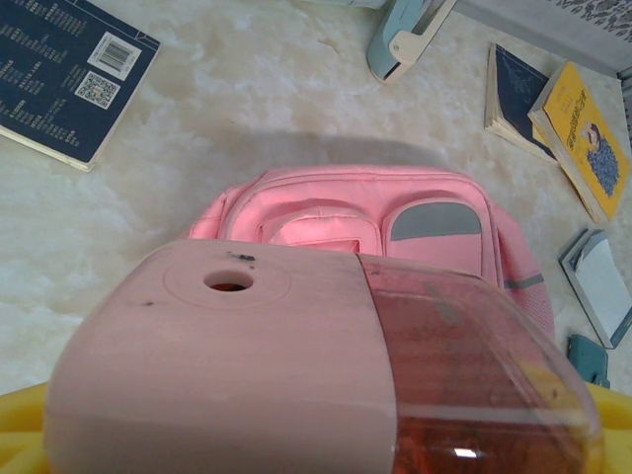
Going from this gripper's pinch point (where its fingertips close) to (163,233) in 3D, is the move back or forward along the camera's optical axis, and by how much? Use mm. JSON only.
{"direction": "forward", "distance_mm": 223}

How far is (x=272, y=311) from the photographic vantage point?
0.060m

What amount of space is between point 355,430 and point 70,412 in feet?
0.112

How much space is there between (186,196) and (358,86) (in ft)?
0.756

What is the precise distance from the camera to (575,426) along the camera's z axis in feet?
0.201

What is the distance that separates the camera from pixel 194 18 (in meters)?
0.358

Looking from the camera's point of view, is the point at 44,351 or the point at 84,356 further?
the point at 44,351

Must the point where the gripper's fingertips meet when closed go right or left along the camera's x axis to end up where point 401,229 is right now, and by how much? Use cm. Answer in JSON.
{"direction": "right", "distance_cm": 7.9}

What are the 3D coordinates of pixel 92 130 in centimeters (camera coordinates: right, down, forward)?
(-16.6, -8.4, 29.4)

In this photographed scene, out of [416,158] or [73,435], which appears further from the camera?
[416,158]

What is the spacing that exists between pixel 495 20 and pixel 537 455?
660 millimetres

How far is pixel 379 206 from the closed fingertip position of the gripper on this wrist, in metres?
0.258

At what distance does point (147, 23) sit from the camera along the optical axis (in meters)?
0.339

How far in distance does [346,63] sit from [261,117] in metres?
0.128

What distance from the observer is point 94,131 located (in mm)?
295

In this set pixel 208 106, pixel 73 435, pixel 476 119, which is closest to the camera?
pixel 73 435

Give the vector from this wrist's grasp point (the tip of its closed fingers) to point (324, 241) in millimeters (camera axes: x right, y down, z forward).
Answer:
(10, -33, 201)

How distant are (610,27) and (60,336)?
0.847 metres

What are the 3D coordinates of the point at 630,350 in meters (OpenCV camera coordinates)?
(0.477, 0.163, 0.571)

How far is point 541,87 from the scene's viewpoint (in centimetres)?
55.8

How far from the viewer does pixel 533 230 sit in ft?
1.705

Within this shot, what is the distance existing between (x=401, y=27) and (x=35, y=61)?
351mm

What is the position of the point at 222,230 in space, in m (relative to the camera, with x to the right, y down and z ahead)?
(-0.059, -0.007, 0.264)

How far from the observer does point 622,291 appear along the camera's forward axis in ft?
1.902

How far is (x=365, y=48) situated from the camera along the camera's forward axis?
1.454ft

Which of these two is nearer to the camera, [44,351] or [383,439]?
[383,439]

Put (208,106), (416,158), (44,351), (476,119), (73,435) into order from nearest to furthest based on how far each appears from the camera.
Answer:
(73,435)
(44,351)
(208,106)
(416,158)
(476,119)
